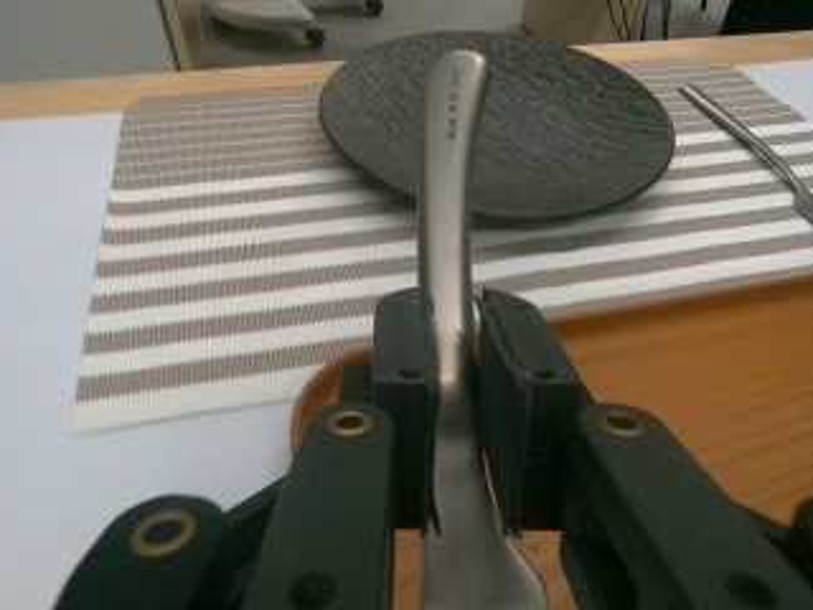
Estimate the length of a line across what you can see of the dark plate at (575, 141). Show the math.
True size ≈ 20.1 cm
Opposite edges: (320, 109), (672, 141)
Size in the image = √((672 - 320)² + (141 - 109)²) = 353 px
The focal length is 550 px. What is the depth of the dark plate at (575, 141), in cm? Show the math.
Depth = focal length × true size / size in the image = 550 × 20.1 / 353 = 31.3 cm
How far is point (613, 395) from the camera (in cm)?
21.9
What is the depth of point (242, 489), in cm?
19.1
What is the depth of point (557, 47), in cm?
38.7
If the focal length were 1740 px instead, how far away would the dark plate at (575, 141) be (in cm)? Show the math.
Depth = focal length × true size / size in the image = 1740 × 20.1 / 353 = 99.1 cm
